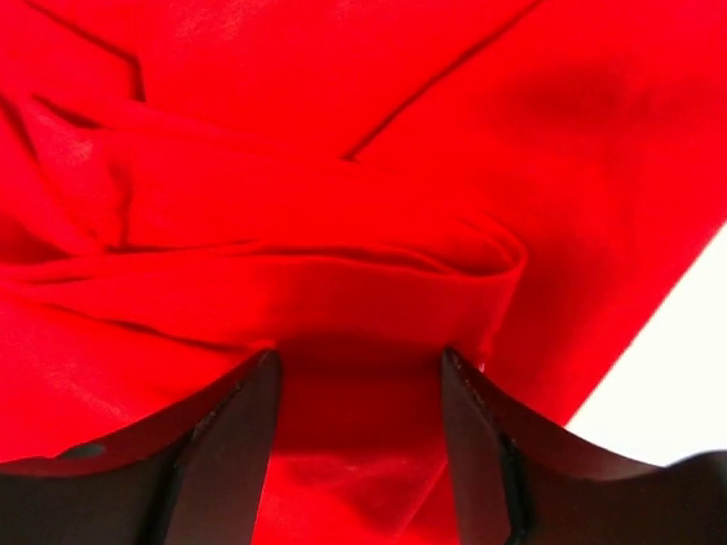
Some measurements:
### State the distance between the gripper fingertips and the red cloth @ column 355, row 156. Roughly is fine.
about 6 cm

